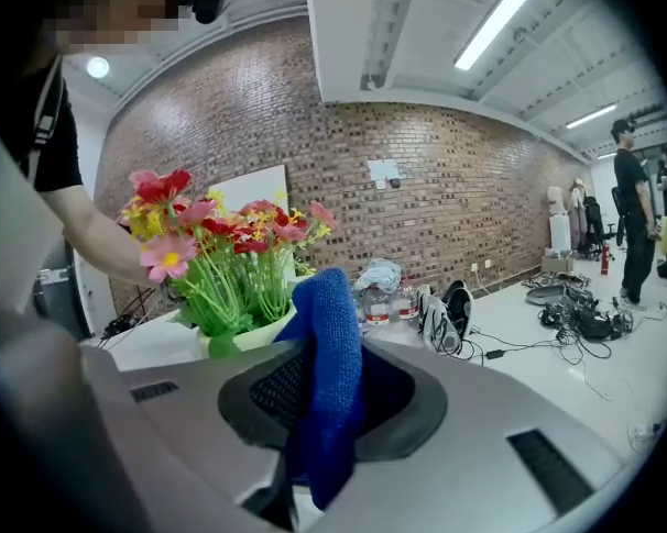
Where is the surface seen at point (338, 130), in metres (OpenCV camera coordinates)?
(0.046, -1.409, 1.416)

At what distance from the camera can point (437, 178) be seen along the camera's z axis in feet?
4.816

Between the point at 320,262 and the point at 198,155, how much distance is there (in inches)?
77.70

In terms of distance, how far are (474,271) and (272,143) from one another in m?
2.665

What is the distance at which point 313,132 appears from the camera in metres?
1.420

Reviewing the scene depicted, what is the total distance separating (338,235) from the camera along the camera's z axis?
1.555 m

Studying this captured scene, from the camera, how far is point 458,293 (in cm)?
114.9

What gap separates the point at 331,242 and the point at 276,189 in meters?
0.712

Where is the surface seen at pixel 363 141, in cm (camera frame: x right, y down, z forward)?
(30.6, -128.1, 143.1)

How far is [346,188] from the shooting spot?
4.912ft

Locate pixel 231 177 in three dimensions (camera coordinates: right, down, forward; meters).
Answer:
(-1.087, -0.938, 1.476)

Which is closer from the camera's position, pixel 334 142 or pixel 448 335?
pixel 448 335

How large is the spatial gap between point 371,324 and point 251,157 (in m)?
2.053

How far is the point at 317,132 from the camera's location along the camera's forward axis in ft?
4.658

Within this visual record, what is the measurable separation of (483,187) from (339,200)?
1781 millimetres

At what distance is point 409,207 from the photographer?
1.512 metres

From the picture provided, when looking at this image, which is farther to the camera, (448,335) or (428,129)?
(428,129)

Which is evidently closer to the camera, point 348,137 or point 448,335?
point 448,335

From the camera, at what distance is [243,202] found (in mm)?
1401

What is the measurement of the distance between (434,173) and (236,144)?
7.186ft

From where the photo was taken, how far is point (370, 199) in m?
1.509
